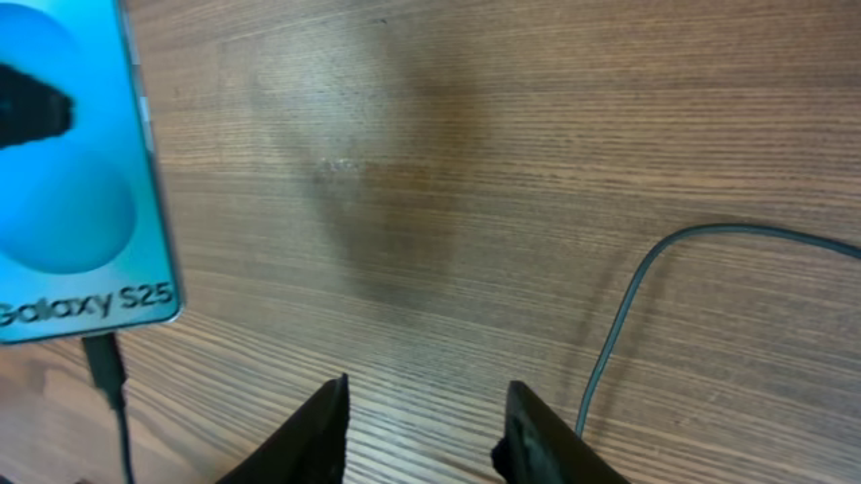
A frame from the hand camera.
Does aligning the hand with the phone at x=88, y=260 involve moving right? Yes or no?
No

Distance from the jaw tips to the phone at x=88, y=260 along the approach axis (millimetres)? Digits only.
75

